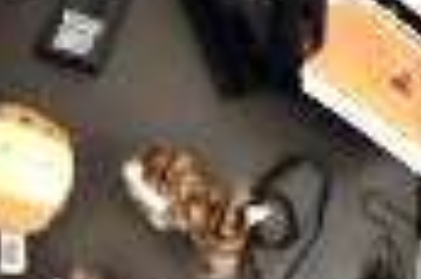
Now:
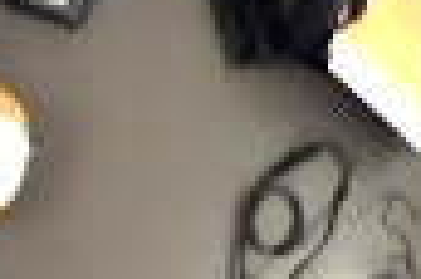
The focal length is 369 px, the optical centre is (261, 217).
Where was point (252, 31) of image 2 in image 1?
[237, 69]
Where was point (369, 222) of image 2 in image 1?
[353, 216]
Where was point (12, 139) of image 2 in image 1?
[62, 154]
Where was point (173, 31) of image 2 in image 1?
[174, 73]
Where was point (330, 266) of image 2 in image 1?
[325, 255]
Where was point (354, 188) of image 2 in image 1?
[336, 190]
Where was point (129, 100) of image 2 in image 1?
[145, 130]
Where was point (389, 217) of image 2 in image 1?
[369, 211]
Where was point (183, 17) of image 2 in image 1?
[180, 61]
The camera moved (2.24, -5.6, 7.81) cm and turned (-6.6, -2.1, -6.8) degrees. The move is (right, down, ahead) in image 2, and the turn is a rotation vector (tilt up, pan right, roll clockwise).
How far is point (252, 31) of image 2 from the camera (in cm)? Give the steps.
Match in image 1: (237, 69)
Lens distortion: too large to triangulate
Estimated depth ≈ 38.9 cm
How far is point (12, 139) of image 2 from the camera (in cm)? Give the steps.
Match in image 1: (62, 154)
Lens distortion: too large to triangulate
Estimated depth ≈ 24.0 cm
